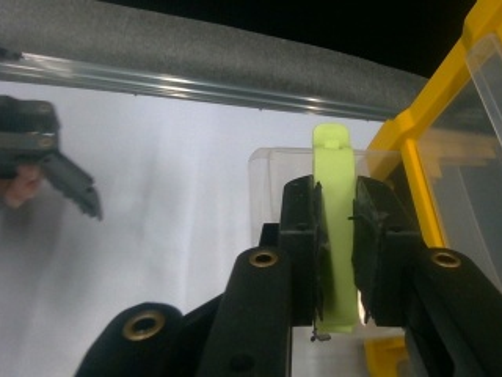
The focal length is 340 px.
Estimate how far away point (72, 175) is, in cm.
18.7
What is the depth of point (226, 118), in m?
0.351
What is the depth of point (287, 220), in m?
0.079
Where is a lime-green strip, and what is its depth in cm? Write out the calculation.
Pixel: (334, 173)
Opposite edges: (334, 124), (336, 332)
Size in pixels = √((336 − 334)² + (332 − 124)²) = 208 px
True size ≈ 5.5 cm
Depth = focal length × true size / size in pixels = 340 × 5.5 / 208 = 9.0 cm
